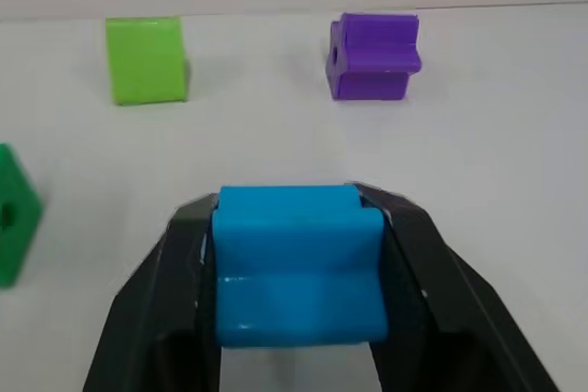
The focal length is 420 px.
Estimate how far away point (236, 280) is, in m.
0.074
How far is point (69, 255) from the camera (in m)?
0.132
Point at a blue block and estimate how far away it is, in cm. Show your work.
Position in the image: (297, 261)
Edges: (298, 186), (303, 345)
Apparent size = √((303 − 298)² + (345 − 186)²) = 159 px
Physical size ≈ 2.8 cm
Depth = focal length × physical size / apparent size = 420 × 2.8 / 159 = 7.4 cm
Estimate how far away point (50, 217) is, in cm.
14.2
